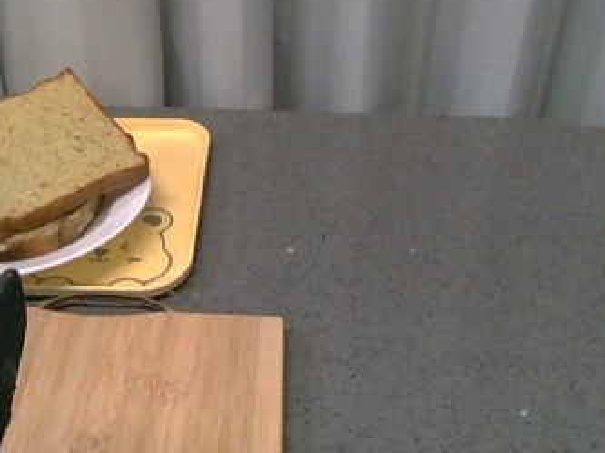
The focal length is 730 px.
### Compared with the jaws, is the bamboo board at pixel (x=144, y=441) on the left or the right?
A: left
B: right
A: left

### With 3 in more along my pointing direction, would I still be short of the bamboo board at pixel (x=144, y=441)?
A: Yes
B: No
A: Yes

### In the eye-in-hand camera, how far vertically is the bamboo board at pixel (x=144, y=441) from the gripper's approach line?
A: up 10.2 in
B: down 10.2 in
B: down 10.2 in

